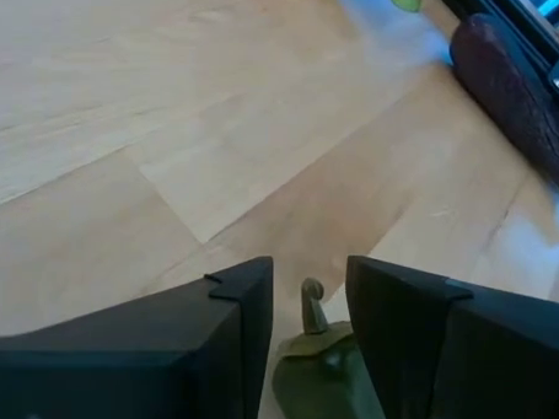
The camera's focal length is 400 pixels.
sensor-to-eggplant at pixel 533,109 distance: 26.9 cm
sensor-to-cucumber at pixel 320,363 distance: 12.3 cm
sensor-to-point at 439,312 distance: 6.8 cm
